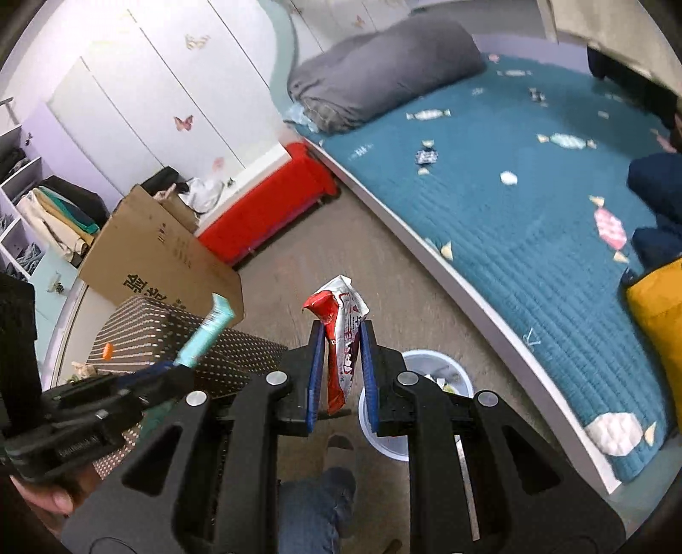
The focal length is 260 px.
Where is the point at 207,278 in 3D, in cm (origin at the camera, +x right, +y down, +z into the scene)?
(-65.6, 7.8, 116.8)

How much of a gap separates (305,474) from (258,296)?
909 mm

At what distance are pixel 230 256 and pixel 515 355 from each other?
1.453m

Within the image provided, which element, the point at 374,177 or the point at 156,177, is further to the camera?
the point at 156,177

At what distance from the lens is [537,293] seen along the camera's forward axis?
0.319 m

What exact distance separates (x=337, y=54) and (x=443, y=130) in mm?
831

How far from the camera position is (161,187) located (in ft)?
3.829

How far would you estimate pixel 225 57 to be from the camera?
104.2 centimetres

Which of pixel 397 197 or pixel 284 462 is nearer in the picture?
pixel 397 197

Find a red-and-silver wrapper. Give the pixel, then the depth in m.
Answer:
(343, 336), 0.112 m

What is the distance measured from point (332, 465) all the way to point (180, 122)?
178.7 centimetres

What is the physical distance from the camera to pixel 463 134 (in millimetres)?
641

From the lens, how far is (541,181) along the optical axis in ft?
1.380

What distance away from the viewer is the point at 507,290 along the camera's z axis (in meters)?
0.351

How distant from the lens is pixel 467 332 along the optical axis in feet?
2.451

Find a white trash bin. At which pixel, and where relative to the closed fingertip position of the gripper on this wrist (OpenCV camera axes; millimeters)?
[386, 442], offset (98, 364, 350)

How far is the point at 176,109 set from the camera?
111.4 centimetres

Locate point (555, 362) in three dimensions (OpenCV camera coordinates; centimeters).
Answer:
(29.5, 13.7, 25.4)

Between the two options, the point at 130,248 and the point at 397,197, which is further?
the point at 130,248
